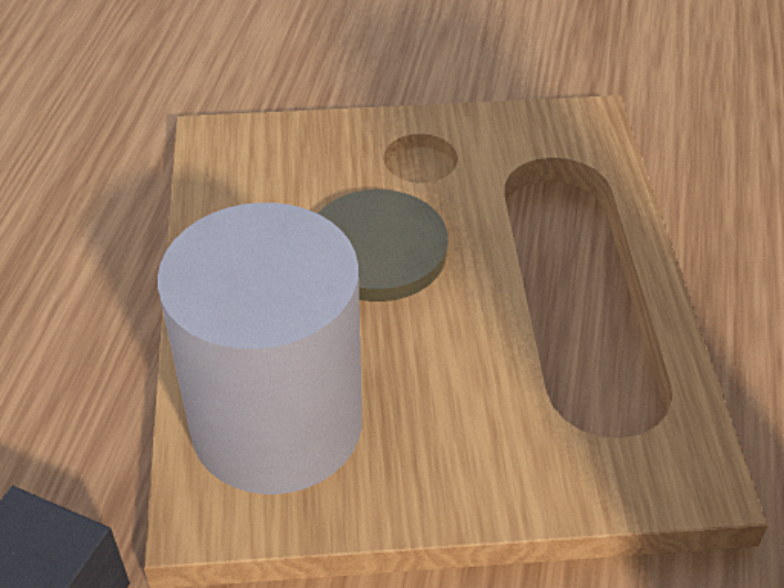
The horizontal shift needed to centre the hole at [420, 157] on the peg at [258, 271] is 13.3 centimetres.
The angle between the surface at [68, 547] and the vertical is 90 deg.
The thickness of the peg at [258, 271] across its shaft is 5.4 centimetres.
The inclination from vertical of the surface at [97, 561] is 1 deg.
